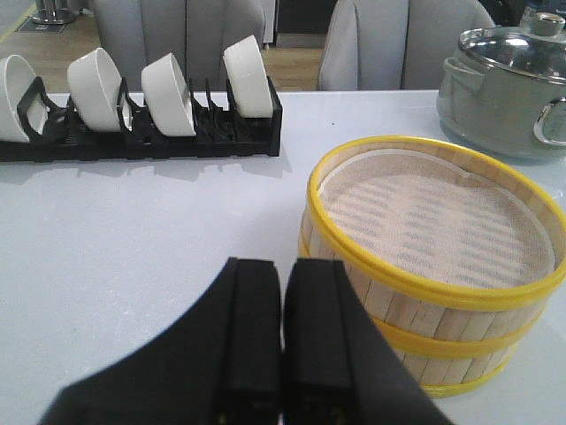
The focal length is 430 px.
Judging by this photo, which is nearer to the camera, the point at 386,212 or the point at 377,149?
the point at 386,212

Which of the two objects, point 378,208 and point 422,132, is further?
point 422,132

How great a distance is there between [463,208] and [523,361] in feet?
0.487

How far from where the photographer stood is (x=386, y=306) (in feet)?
1.057

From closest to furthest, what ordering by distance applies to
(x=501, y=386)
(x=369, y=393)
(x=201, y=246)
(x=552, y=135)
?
1. (x=369, y=393)
2. (x=501, y=386)
3. (x=201, y=246)
4. (x=552, y=135)

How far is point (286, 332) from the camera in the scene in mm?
87

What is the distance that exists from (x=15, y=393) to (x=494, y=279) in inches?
15.37

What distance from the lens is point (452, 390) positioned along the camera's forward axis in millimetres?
365

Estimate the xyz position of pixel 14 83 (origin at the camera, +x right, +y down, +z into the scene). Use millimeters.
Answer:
(-343, -139, 556)

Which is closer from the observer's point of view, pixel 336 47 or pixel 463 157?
pixel 463 157

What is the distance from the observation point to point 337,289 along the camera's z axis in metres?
0.096

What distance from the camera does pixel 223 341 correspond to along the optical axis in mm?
76

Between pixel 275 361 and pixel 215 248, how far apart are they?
1.381ft

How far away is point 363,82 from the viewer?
3.344 ft

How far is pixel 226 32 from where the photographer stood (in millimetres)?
1311

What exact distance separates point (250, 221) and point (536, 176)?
45.2 cm

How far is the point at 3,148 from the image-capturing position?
1.873ft

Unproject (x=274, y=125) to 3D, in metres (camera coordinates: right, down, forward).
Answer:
(-0.013, -0.098, 0.629)

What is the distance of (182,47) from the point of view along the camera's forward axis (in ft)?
4.505

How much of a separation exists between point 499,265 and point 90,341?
1.171 feet

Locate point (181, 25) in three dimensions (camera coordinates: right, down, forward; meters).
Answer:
(-0.314, -0.515, 1.341)

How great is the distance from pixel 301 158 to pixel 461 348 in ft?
1.258

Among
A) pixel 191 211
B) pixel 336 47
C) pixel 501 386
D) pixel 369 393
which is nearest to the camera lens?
pixel 369 393
